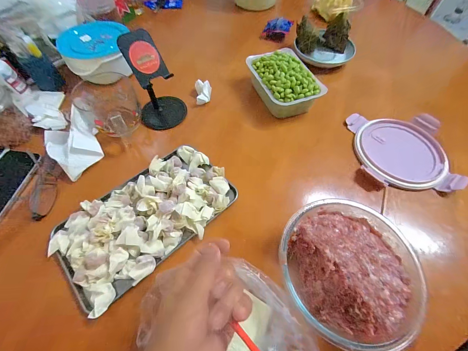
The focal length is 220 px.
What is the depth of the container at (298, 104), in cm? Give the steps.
Endpoints: (253, 55), (306, 112)
Physical size ≈ 16.8 cm
Apparent size = √((306 - 253)² + (112 - 55)²) = 78 px
Distance = focal length × physical size / apparent size = 220 × 16.8 / 78 = 47.4 cm
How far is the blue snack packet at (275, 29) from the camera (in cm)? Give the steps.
Endpoints: (283, 17), (271, 40)
Physical size ≈ 7.3 cm
Apparent size = √((283 - 271)² + (40 - 17)²) = 26 px
Distance = focal length × physical size / apparent size = 220 × 7.3 / 26 = 61.8 cm
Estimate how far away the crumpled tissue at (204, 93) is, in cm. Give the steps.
Endpoints: (199, 79), (201, 105)
Physical size ≈ 5.7 cm
Apparent size = √((201 - 199)² + (105 - 79)²) = 26 px
Distance = focal length × physical size / apparent size = 220 × 5.7 / 26 = 48.2 cm
